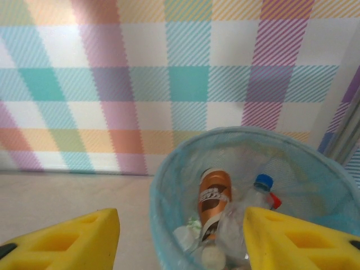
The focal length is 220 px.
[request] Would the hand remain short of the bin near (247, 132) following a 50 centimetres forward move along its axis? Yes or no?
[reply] No.
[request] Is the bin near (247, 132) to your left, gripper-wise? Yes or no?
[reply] No.
